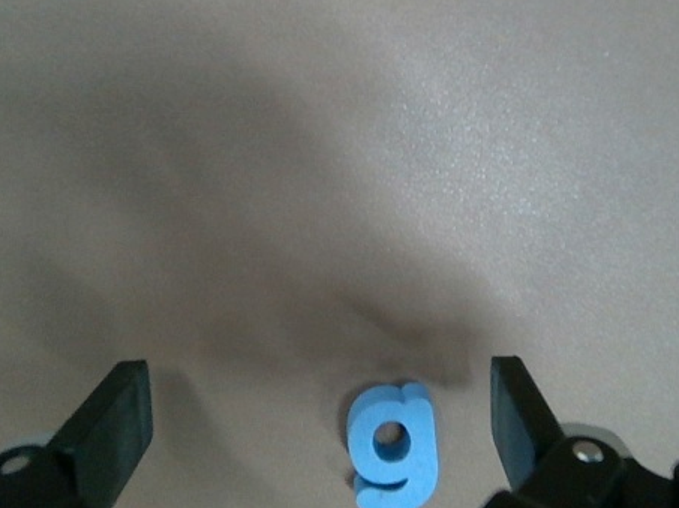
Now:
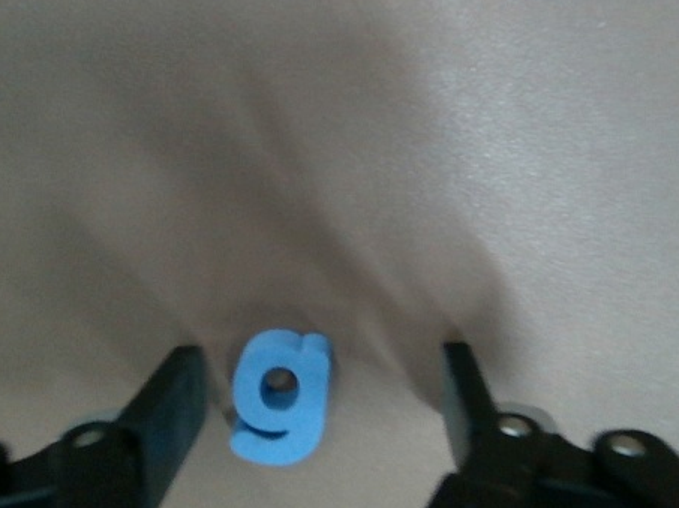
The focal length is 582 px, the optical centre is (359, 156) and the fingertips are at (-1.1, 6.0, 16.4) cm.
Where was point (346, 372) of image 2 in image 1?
[446, 412]
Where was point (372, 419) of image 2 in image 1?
[478, 450]
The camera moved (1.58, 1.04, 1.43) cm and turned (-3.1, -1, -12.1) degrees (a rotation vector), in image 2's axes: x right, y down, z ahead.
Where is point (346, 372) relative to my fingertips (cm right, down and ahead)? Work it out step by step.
Same point in image 1: (446, 412)
Lens distortion: small
Corrected for the turn = (446, 412) rotated by (3.1, 1, 12.1) degrees = (403, 389)
Parallax in x = 403 - 346 = 57 px
Pixels from centre = 403 - 359 = 44 px
Depth = (focal length × move right - pixels from centre × move ahead) / parallax = (582 × 1.58 - 44 × 1.43) / 57 = (919.56 - 62.92) / 57 = 856.64 / 57 = 15.0 cm
Right of the camera = (x - centre x) × depth / focal length = (346 - 359) × 15.0 / 582 = -0.3 cm
Down from the camera = (y - centre y) × depth / focal length = (372 - 156) × 15.0 / 582 = 5.6 cm
Offset = (right, down, depth) - fingertips = (-0.3, 5.6, 15.0) - (-1.1, 6.0, 16.4) = (0.8, -0.4, -1.4) cm
Would closing now pinch that exact spot? yes
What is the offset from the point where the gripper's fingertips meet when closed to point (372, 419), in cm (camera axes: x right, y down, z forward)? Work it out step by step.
Same point in image 1: (478, 450)
Lens distortion: small
Corrected for the turn = (478, 450) rotated by (3.1, 1, 12.1) degrees = (426, 431)
Parallax in x = 426 - 372 = 54 px
Pixels from centre = 426 - 359 = 67 px
Depth = (focal length × move right - pixels from centre × move ahead) / parallax = (582 × 1.58 - 67 × 1.43) / 54 = (919.56 - 95.81) / 54 = 823.75 / 54 = 15.3 cm
Right of the camera = (x - centre x) × depth / focal length = (372 - 359) × 15.3 / 582 = 0.3 cm
Down from the camera = (y - centre y) × depth / focal length = (419 - 156) × 15.3 / 582 = 6.9 cm
Offset = (right, down, depth) - fingertips = (0.3, 6.9, 15.3) - (-1.1, 6.0, 16.4) = (1.4, 0.9, -1.1) cm
Would closing now pinch that exact spot? yes
